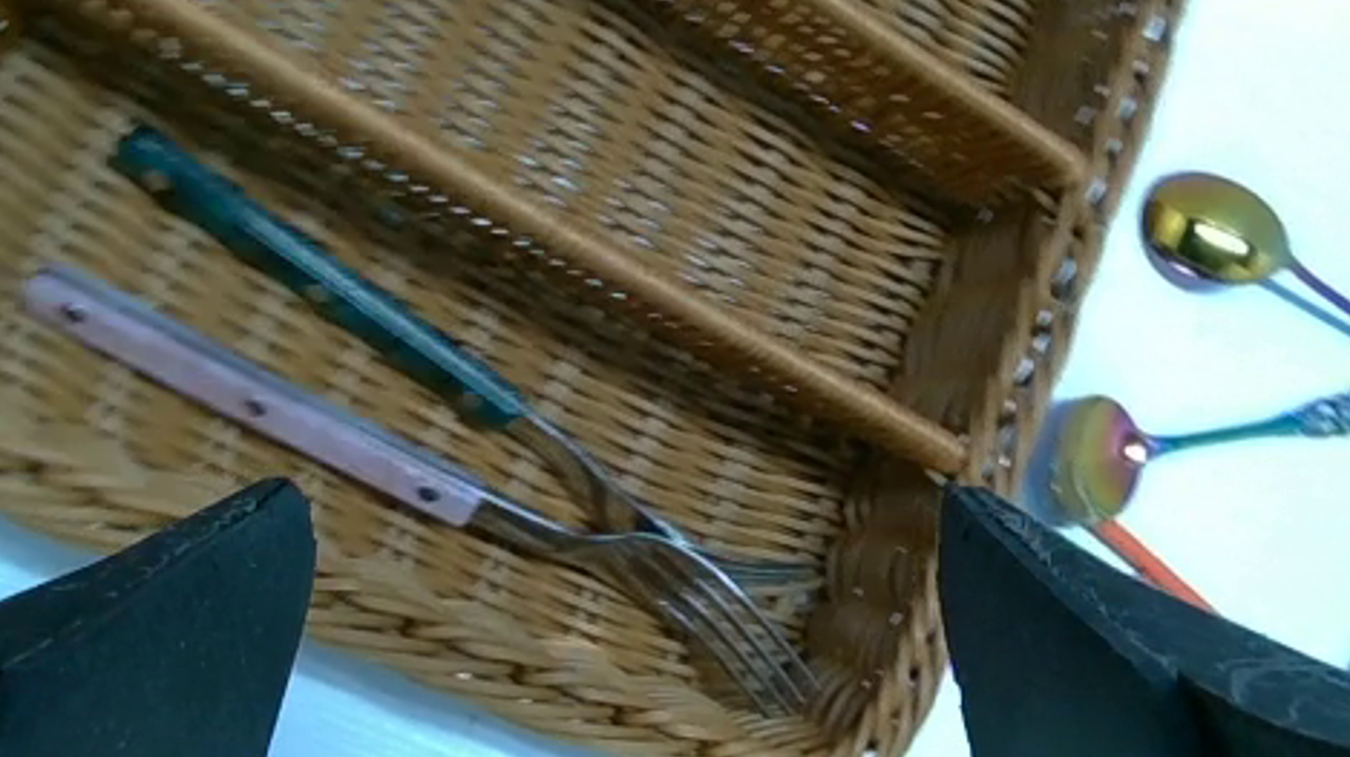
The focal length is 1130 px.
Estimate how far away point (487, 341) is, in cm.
30.4
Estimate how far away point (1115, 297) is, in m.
0.396
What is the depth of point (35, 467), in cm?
21.8
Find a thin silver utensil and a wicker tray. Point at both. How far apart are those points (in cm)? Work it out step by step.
Thin silver utensil: pixel (686, 585), depth ≈ 30.6 cm
Wicker tray: pixel (698, 33), depth ≈ 32.2 cm
Gap in the image plane ≈ 15.4 cm
Depth gap = 32.2 − 30.6 = 1.6 cm
Total distance = √(gap in the image plane² + depth gap²) = √(15.4² + 1.6²) = 15.5 cm
